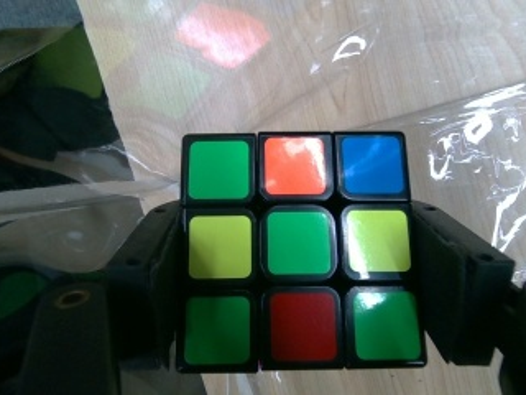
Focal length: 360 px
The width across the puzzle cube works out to 5.5cm.
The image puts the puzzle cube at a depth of 8.7cm.
